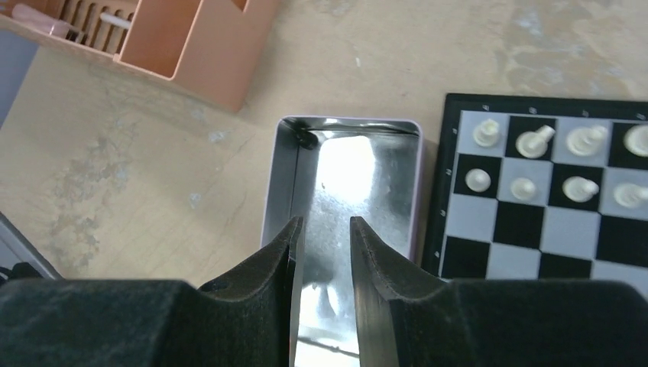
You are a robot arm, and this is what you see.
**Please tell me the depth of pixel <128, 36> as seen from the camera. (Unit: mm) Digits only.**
270

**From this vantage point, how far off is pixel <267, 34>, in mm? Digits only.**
329

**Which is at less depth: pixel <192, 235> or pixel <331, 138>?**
pixel <331, 138>

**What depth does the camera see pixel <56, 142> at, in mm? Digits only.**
420

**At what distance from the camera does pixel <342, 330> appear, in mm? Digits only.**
283

